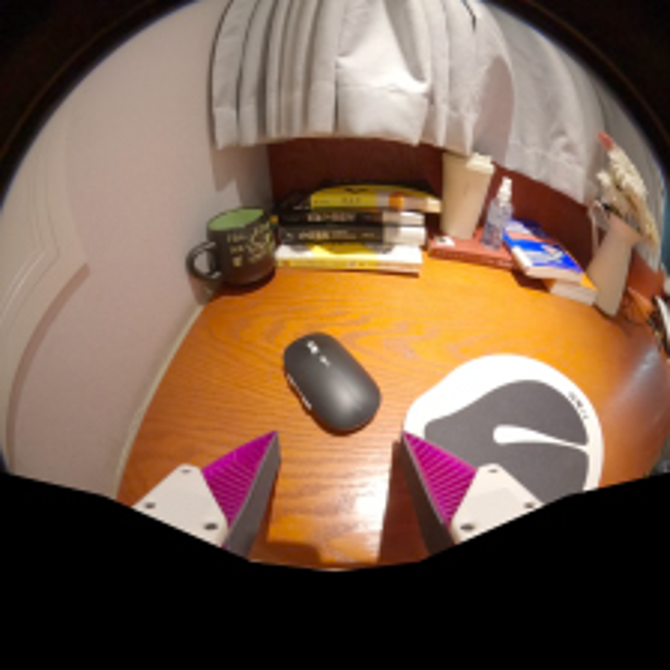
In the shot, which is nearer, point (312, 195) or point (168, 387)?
point (168, 387)

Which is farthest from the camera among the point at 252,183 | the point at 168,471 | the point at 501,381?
the point at 252,183

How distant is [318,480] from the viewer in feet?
0.591

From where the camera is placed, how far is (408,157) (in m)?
0.415

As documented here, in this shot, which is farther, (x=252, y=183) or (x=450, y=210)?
(x=252, y=183)

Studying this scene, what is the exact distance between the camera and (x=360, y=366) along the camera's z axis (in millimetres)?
228

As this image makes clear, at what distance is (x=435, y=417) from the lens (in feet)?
0.692

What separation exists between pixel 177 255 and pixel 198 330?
9.8 centimetres

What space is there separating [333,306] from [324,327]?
0.123 ft

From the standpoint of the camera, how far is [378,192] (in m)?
0.372

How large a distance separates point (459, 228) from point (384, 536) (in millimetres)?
454

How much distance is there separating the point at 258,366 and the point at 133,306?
0.150 meters

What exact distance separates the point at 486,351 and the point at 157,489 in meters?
0.313

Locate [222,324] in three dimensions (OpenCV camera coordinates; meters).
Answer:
(-0.140, -0.012, 0.305)

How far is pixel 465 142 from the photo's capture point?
0.248 meters

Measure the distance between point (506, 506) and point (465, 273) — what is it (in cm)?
37.6

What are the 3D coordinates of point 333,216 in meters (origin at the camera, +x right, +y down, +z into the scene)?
(-0.003, -0.177, 0.368)

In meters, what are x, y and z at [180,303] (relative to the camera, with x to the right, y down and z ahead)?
(-0.192, -0.038, 0.283)

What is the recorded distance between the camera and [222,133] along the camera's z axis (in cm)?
24.9

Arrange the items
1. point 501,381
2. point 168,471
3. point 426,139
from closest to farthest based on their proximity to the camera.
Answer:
point 168,471 → point 501,381 → point 426,139

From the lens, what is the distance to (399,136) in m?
0.222

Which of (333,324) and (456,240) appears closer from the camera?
(333,324)

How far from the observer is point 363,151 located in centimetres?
42.1
